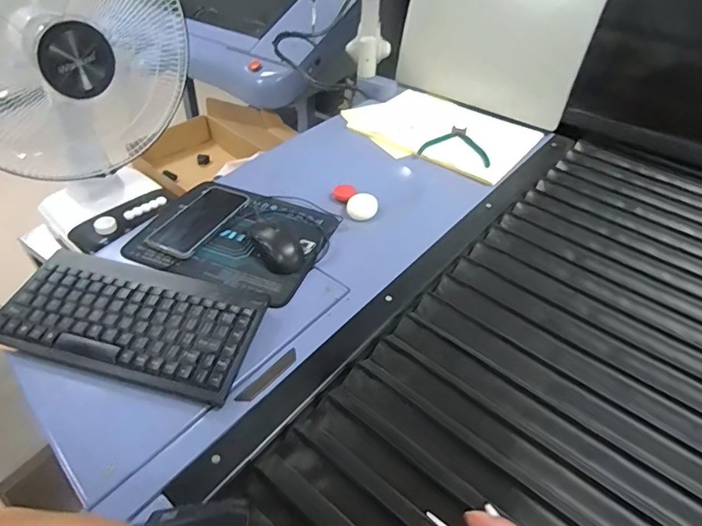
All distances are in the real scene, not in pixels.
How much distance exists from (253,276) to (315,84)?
1.201 metres

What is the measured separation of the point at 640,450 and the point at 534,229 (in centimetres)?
34.9

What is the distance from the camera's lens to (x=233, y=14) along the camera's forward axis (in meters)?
1.923

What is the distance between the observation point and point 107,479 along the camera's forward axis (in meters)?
0.392

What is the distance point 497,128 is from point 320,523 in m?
0.807

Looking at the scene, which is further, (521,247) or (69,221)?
(69,221)

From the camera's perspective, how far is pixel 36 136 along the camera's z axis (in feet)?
2.761

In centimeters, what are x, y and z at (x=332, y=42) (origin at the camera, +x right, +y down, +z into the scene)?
(-6.6, -72.9, 150.6)

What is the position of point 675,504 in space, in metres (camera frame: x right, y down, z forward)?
(0.282, 0.212, 0.428)

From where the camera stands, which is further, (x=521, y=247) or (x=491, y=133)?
(x=491, y=133)

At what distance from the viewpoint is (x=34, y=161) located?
0.858 meters

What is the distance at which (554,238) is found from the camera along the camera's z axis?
2.349 feet

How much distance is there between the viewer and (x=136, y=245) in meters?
0.620

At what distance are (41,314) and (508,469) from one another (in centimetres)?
52.6

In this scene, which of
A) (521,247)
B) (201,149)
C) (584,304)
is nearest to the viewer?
(584,304)

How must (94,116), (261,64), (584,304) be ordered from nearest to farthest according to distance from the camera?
1. (584,304)
2. (94,116)
3. (261,64)

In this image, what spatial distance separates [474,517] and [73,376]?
40.5 centimetres

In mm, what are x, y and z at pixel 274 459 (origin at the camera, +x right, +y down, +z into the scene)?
(-74, 187, 430)

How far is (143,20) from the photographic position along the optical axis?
0.842 meters

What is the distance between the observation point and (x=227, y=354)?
1.561 feet

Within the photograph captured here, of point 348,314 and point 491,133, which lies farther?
point 491,133

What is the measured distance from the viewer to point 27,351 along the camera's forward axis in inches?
18.37

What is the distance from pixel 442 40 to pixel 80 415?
0.952 m
